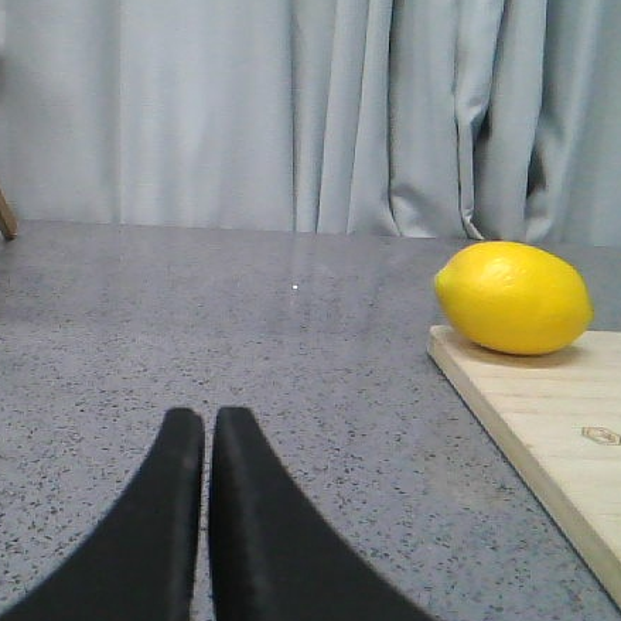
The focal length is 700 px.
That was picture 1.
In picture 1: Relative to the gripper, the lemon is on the right.
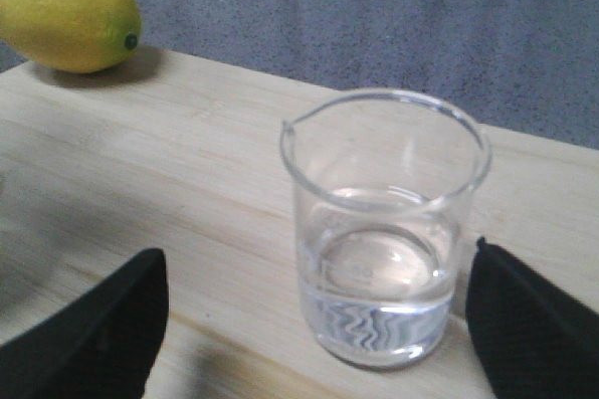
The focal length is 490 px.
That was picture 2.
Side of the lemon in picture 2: left.
